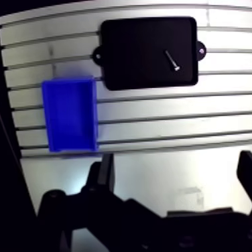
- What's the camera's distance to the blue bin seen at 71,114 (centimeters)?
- Around 57.0 centimeters.
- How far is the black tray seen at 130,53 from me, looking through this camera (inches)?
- It's 20.6 inches away.
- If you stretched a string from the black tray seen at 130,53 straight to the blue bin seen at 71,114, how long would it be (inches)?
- About 7.5 inches apart.
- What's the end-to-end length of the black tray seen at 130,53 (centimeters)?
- About 24.4 centimeters, I think.
